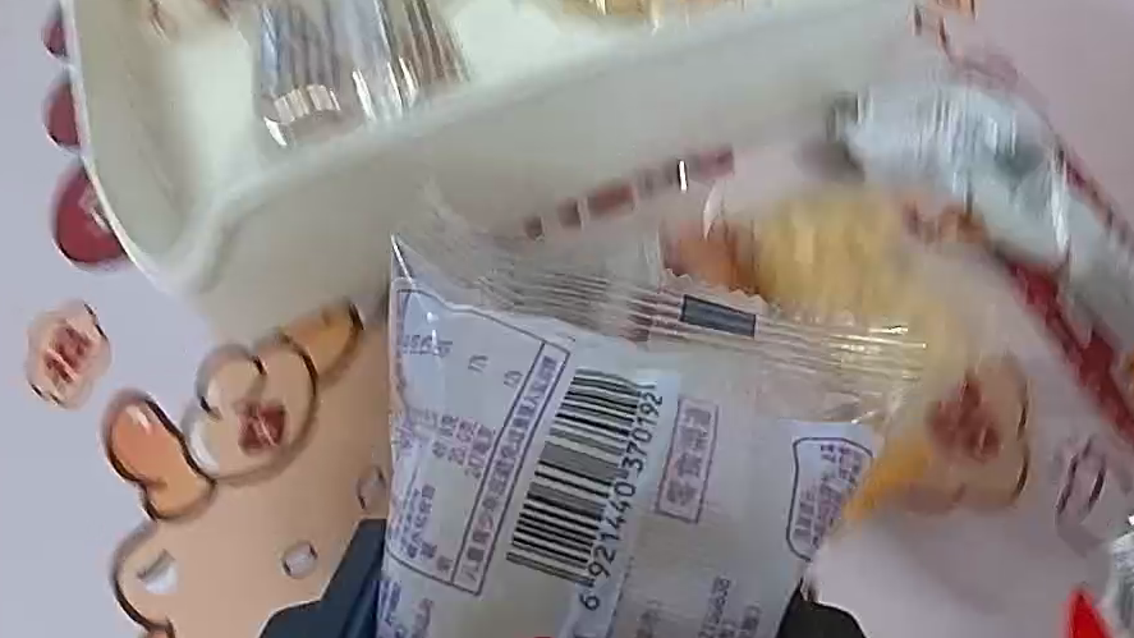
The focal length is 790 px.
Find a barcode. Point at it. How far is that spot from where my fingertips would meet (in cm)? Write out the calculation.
Where the fingertips would meet: at (548, 547), depth ≈ 13.1 cm
Barcode: at (579, 459), depth ≈ 9.4 cm
Forward = object depth - fingertip depth = 9.4 - 13.1 = -3.7 cm
Right of the fingertips ≈ 0.4 cm
Down from the fingertips ≈ -2.1 cm
Distance = √(forward² + right² + down²) = √((-3.7)² + 0.4² + (-2.1)²) = 4.3 cm
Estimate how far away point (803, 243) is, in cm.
26.2
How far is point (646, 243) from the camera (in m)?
0.289
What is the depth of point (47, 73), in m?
0.324
